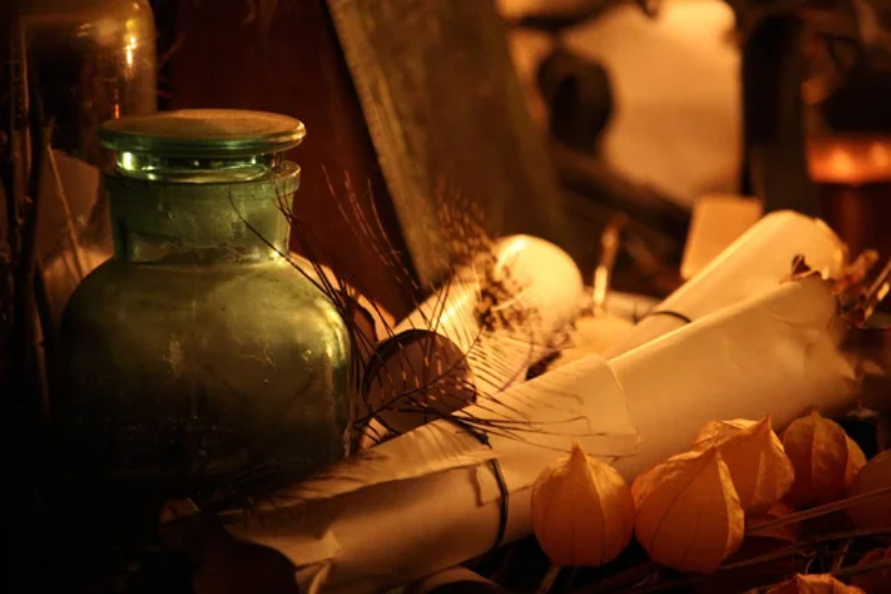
<question>What is the length of the bottle neck at its widest or tallest, whichever is longer? Use a full sentence.</question>
<answer>Based on the photo, the length of the bottle neck is estimated at 70 mm.</answer>
<question>Report the point-to-point distance between the bottle neck at pixel (202, 219) and the orange physalis husk at pixel (581, 511). Use a full sentence.</question>
<answer>The orange physalis husk at pixel (581, 511) lies at a distance from the bottle neck at pixel (202, 219) of about 186 mm.</answer>
<question>What's the z-distance of the bottle neck from the camera? Use a full sentence.</question>
<answer>Relative to the camera, the bottle neck sits at a depth of 787 mm.</answer>
